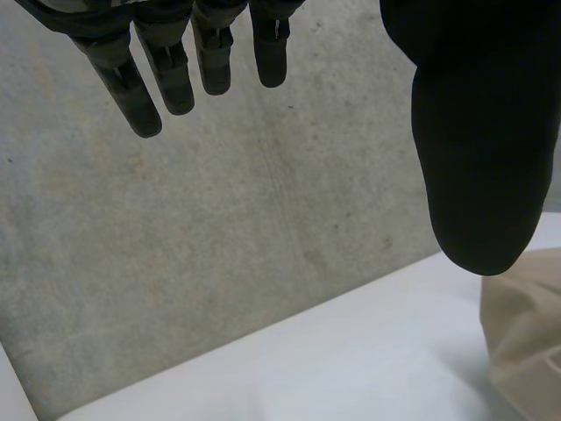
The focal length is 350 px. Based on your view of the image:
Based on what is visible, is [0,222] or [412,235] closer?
[0,222]

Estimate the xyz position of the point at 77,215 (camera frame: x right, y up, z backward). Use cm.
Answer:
(-37.1, -0.3, -62.3)

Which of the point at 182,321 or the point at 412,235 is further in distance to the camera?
the point at 412,235

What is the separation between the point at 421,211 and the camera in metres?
0.82

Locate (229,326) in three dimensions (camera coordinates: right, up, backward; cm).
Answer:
(-10.8, -23.5, -71.4)

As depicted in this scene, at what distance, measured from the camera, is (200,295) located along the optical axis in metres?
0.69

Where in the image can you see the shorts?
(526,333)

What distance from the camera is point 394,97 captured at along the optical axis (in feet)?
2.53

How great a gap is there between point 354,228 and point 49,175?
0.61m

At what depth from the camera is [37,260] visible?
613 millimetres

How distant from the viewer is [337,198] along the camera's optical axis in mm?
755

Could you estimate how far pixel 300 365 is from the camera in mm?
567

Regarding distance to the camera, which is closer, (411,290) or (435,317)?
(435,317)

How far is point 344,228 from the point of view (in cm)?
76.6

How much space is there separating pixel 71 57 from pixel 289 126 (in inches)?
16.24

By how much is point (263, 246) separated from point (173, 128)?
0.29m

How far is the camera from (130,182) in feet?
2.10

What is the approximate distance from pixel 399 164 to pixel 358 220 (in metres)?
0.16
